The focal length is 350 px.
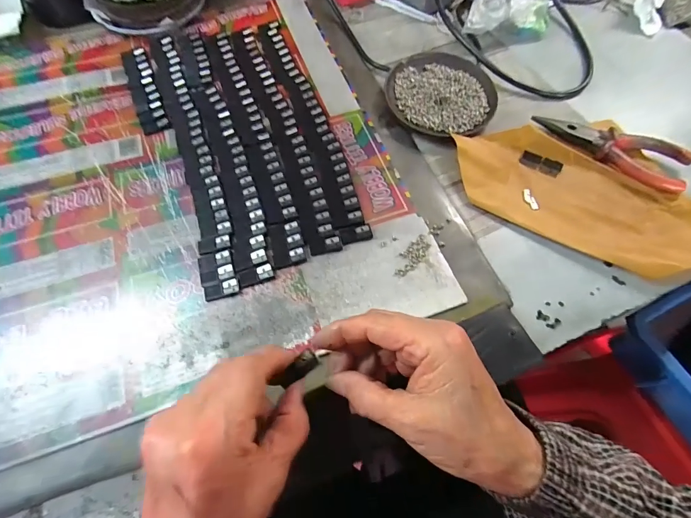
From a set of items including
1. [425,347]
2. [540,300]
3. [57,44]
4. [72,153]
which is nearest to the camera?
[425,347]

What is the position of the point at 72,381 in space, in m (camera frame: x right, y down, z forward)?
(-0.194, 0.087, 0.251)

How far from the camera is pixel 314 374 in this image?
219 millimetres

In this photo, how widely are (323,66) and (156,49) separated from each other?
0.201 m

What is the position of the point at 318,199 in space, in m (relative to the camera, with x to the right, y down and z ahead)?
(-0.025, -0.054, 0.323)

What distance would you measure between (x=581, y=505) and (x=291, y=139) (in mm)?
350

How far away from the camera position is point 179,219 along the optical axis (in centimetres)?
31.4

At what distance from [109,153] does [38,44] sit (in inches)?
9.00

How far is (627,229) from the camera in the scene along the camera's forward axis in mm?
315

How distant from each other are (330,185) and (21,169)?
0.980 ft

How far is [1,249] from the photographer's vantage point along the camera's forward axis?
30.0 centimetres

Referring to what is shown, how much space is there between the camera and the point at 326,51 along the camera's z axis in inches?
16.70

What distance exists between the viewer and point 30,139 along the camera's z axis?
0.358 meters

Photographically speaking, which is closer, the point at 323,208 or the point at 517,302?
the point at 517,302

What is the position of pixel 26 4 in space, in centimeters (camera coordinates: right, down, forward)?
(-38.6, -30.8, 42.9)

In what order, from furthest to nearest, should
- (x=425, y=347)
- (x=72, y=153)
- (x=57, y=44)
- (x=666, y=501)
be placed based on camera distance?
(x=57, y=44) > (x=72, y=153) > (x=666, y=501) > (x=425, y=347)

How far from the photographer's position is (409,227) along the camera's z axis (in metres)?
0.313

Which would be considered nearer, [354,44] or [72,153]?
[72,153]

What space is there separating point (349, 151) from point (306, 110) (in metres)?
0.071

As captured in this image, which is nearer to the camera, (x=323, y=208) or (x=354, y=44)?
(x=323, y=208)

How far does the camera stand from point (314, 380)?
21.8 centimetres

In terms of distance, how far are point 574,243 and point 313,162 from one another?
0.247 metres

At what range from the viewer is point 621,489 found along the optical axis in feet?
0.625
